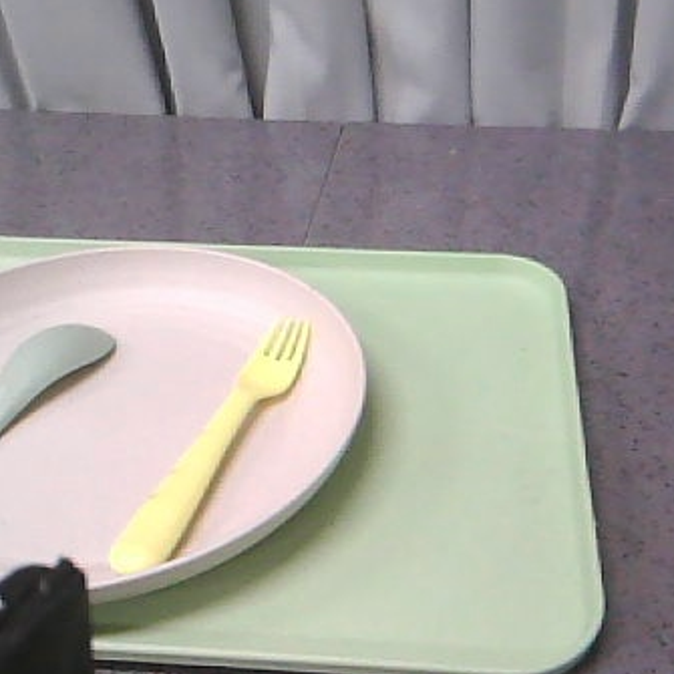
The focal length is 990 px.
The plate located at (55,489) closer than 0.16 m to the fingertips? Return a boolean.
False
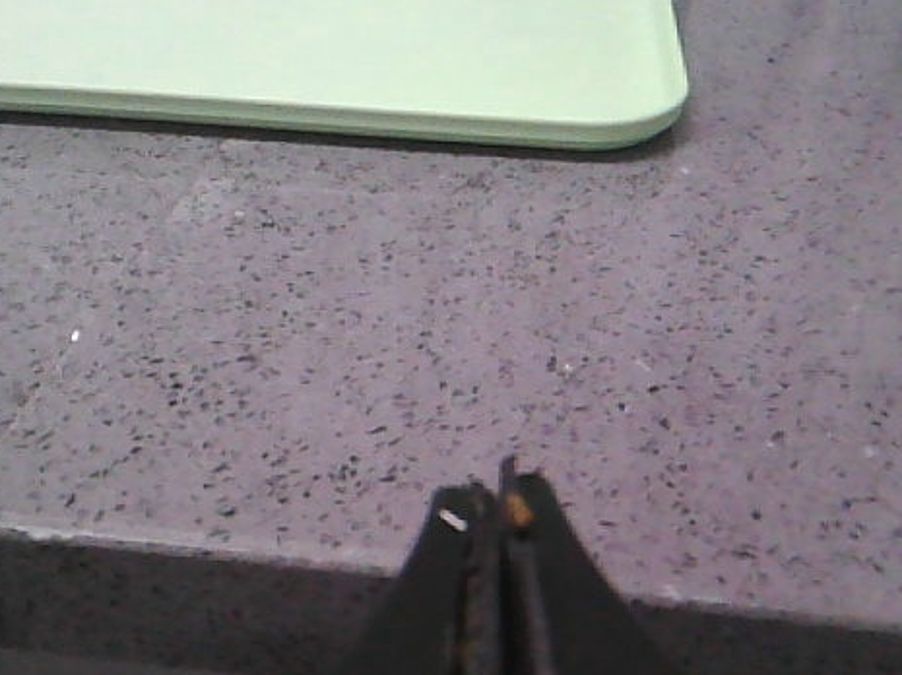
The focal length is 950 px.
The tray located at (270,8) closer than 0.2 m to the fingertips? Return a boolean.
False
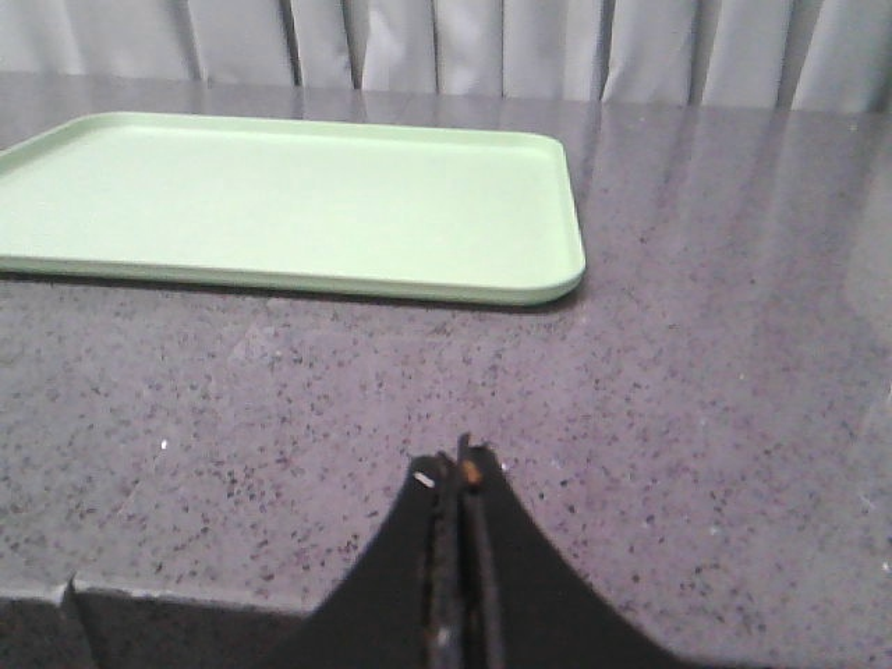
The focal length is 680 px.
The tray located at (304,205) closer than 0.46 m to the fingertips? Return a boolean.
True
